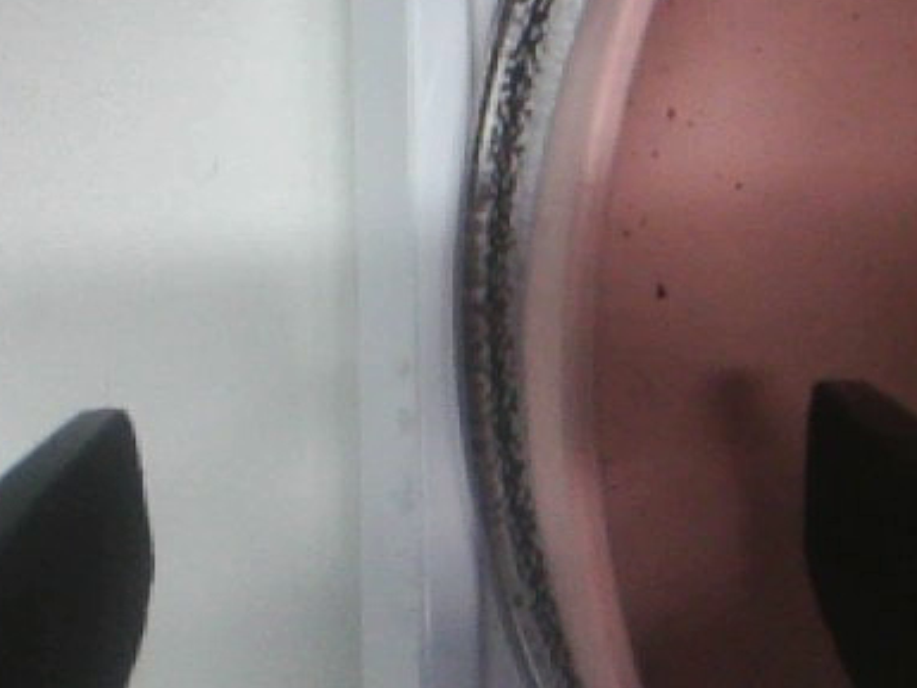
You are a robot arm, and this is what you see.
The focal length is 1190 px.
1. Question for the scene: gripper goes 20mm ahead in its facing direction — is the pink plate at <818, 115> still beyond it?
Yes.
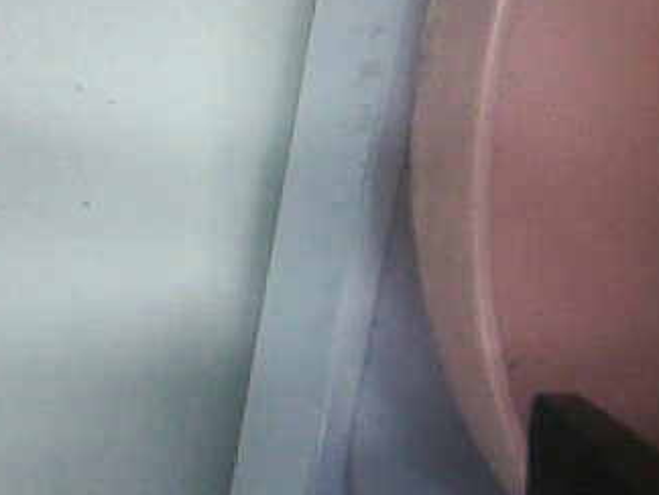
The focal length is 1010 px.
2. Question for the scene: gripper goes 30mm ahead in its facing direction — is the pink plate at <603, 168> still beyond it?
Yes.
